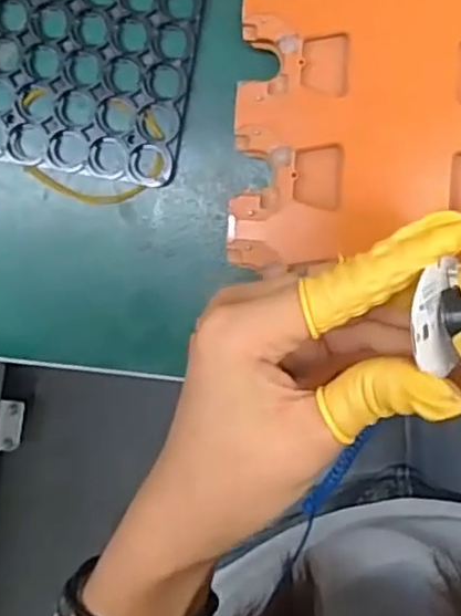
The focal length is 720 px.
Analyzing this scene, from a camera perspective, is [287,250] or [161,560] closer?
[161,560]

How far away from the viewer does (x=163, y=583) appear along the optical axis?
278mm

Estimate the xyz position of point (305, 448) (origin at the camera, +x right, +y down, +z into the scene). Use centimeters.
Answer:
(2.5, 4.4, 24.5)

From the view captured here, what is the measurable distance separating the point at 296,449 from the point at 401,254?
7.2 cm

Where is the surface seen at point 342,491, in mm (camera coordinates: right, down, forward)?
(74, 116, 494)

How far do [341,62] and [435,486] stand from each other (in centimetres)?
32.4

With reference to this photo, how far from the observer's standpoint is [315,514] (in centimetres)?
48.6

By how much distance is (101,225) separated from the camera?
0.351 m

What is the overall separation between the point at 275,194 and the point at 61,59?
0.413ft

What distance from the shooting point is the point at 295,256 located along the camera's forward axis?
1.021 ft

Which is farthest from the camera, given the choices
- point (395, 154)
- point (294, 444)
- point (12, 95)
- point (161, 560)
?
point (12, 95)

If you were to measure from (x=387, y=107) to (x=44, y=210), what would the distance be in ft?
0.561

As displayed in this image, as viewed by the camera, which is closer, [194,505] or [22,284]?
[194,505]

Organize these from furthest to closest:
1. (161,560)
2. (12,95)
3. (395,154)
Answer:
(12,95) → (395,154) → (161,560)

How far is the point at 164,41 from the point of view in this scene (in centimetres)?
33.2

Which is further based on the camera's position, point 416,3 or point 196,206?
point 196,206

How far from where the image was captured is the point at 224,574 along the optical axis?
0.461 meters

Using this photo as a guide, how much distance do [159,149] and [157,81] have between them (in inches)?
1.30

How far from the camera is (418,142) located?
301 millimetres

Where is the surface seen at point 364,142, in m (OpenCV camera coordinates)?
(0.058, -0.073, 0.304)

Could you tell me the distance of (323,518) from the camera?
18.99 inches

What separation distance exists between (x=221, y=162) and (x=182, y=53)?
2.19 inches

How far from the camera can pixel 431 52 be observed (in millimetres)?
294
